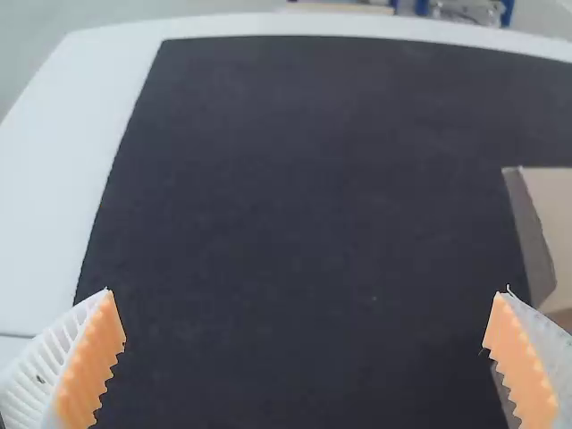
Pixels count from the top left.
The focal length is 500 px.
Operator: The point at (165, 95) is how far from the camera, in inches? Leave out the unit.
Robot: 27.6
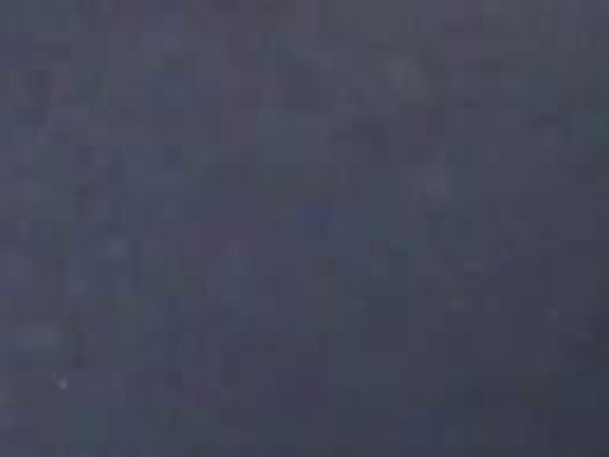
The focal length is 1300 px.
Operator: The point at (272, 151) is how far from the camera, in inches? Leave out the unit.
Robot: 13.3
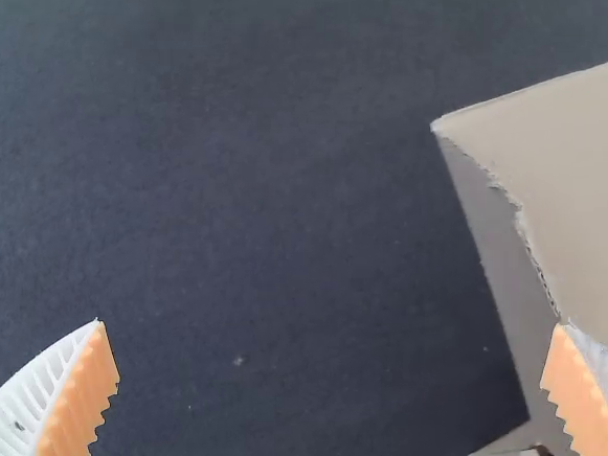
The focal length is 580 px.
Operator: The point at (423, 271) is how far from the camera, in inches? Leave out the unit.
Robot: 12.5
